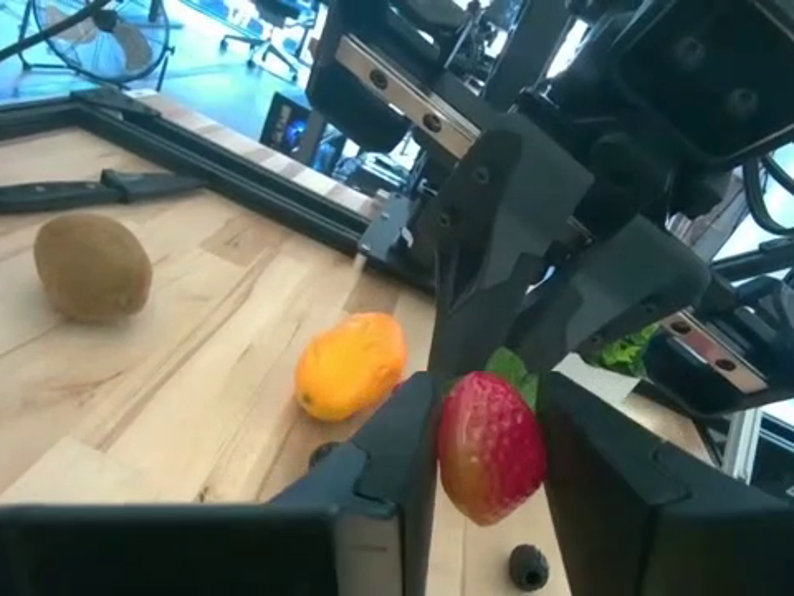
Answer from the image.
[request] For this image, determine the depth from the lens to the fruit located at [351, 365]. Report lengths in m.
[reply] Maybe 0.34m.
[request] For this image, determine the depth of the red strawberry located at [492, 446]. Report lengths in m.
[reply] Maybe 0.09m.
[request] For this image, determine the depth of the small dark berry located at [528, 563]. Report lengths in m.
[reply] Maybe 0.30m.
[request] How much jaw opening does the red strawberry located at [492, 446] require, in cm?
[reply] About 2cm across.
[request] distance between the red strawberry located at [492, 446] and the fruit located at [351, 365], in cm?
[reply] ~26cm
